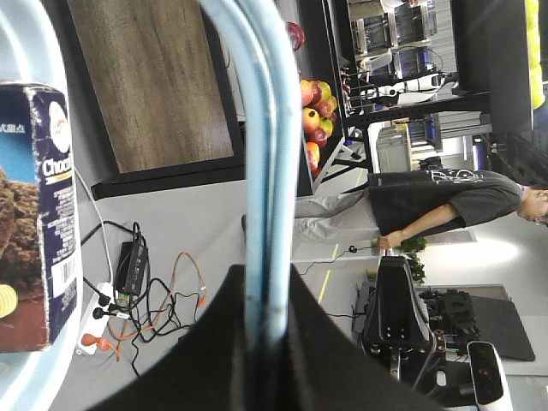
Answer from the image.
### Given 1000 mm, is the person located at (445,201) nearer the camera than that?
No.

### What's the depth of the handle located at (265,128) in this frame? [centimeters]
8.2 cm.

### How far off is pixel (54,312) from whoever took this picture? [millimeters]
201 mm.

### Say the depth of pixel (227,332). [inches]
3.2 in.

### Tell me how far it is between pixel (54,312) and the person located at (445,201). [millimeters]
1831 mm.

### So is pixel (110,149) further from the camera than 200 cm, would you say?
No.

